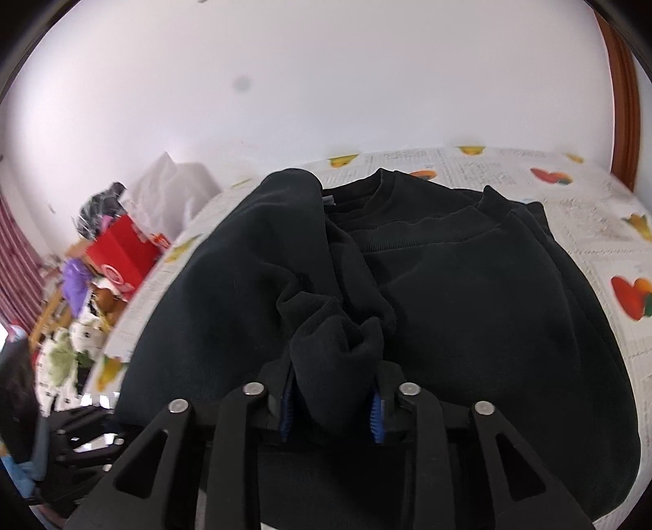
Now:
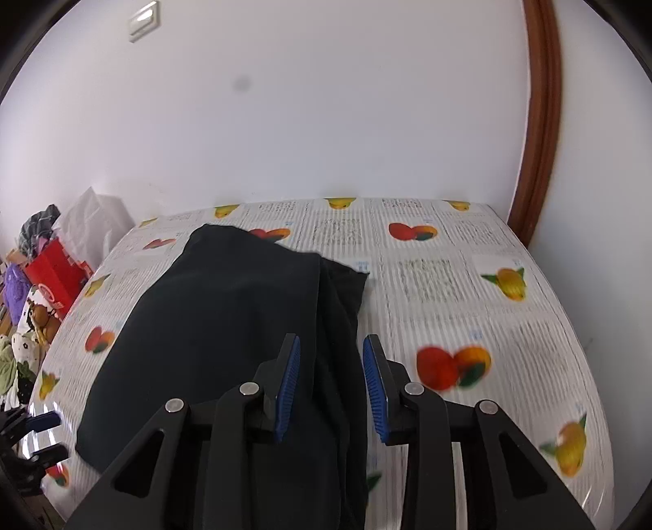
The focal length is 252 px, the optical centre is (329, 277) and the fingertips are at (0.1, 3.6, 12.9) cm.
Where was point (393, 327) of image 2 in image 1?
[584, 256]
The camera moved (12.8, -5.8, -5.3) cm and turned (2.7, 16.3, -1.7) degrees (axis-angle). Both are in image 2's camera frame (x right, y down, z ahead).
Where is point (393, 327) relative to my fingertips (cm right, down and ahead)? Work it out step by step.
Match in image 1: (584, 256)
Lens distortion: too large to triangulate
Depth ≈ 26.2 cm
Right of the camera ≈ 6.9 cm
Down from the camera ≈ 5.4 cm
Offset = (right, down, depth) - fingertips = (6.9, 5.4, 26.2) - (0.1, 3.6, 12.9) = (6.8, 1.8, 13.3) cm
Would closing now pinch that exact spot? no
